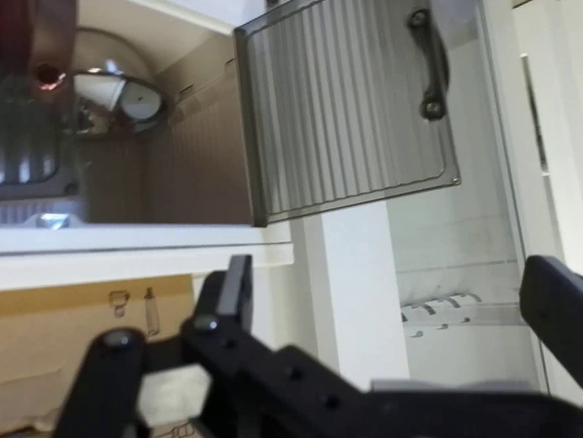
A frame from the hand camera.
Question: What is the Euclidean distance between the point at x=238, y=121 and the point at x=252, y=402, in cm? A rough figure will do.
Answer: 50 centimetres

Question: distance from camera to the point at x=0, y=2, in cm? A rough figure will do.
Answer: 35 centimetres

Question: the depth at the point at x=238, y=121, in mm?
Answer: 569 millimetres

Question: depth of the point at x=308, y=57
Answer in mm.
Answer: 465 millimetres

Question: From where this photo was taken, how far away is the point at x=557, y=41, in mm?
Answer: 2221 millimetres

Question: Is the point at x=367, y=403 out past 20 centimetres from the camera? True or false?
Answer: false

